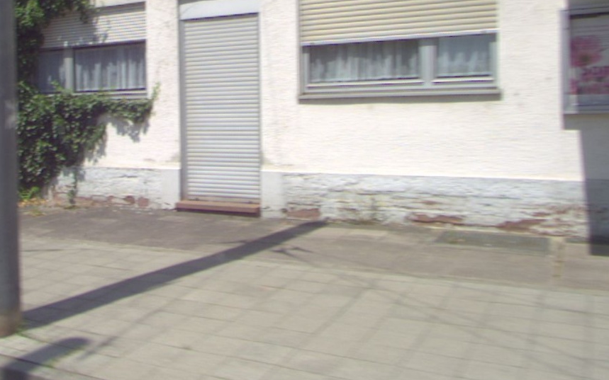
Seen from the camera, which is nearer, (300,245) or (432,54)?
(300,245)

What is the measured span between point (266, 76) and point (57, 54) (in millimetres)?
5218

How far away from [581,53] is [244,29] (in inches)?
144

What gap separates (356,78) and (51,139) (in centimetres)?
448

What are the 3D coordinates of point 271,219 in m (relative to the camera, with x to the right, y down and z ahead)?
(-0.42, 0.34, 8.56)

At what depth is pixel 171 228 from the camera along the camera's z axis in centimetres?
808

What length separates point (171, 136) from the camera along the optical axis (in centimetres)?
909

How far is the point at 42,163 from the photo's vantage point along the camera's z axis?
974cm

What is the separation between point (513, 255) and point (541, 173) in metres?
1.15

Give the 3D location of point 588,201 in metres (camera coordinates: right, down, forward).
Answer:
(2.68, 0.08, 7.50)

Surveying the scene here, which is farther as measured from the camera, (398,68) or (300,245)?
(398,68)

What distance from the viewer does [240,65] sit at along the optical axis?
8711mm

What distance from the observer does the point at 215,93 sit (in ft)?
29.1

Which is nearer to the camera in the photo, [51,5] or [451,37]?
[451,37]

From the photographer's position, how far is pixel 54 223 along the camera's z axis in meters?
8.35

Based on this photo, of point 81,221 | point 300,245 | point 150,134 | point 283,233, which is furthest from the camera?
point 150,134

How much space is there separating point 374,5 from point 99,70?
158 inches

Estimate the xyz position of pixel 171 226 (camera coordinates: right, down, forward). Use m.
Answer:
(-1.57, 0.42, 8.15)

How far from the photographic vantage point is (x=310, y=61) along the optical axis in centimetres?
844

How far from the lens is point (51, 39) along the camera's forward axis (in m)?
9.73

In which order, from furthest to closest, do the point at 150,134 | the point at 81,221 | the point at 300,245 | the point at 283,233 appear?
the point at 150,134
the point at 81,221
the point at 283,233
the point at 300,245

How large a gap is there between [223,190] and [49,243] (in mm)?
2481

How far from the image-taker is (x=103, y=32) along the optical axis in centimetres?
933
